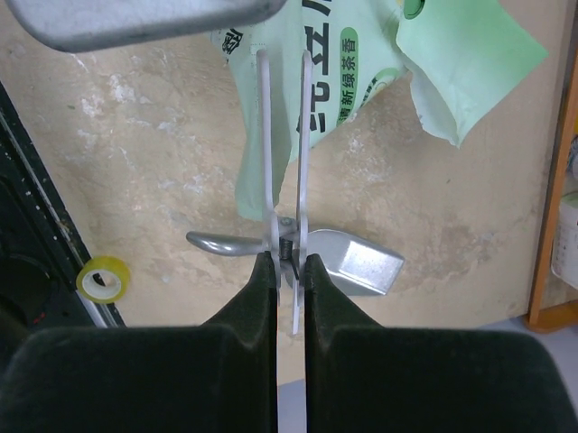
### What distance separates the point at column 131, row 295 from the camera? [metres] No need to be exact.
0.39

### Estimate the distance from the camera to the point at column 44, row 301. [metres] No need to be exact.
0.35

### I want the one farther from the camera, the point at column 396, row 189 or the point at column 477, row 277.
point at column 477, row 277

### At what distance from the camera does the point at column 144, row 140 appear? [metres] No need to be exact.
0.32

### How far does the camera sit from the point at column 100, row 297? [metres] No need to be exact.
0.36

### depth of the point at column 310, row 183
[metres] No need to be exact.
0.37

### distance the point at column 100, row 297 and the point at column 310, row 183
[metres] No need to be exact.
0.24

